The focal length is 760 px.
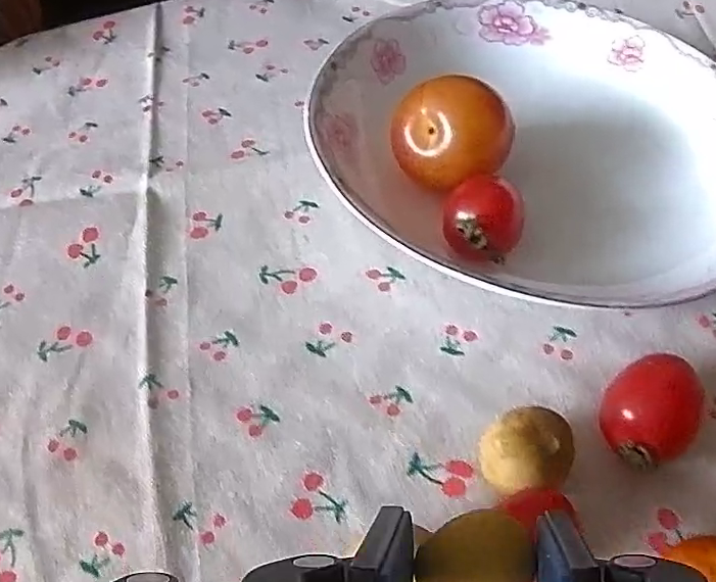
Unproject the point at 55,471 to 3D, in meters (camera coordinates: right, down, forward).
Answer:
(-0.091, 0.051, 0.210)

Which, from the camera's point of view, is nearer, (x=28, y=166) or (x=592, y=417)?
(x=592, y=417)

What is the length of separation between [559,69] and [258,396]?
0.664ft

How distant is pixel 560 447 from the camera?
0.196m

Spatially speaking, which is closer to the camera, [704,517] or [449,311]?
[704,517]

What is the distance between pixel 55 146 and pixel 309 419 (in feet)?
0.579

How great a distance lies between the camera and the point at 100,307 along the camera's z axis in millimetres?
251

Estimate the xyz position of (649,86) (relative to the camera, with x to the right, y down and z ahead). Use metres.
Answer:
(0.126, -0.093, 0.314)

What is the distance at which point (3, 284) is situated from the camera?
0.845 ft

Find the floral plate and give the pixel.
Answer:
(686, 265)

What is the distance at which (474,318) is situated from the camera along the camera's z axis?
25.0 centimetres

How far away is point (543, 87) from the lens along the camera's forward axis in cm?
32.2

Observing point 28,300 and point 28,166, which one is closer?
point 28,300

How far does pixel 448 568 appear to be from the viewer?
0.138 m

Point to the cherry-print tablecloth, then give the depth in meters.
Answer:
[74,296], 0.254 meters

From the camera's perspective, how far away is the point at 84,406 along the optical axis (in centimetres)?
22.5

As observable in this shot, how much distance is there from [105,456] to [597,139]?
0.224 meters

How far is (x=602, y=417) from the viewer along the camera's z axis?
208mm

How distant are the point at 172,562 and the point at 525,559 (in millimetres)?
102
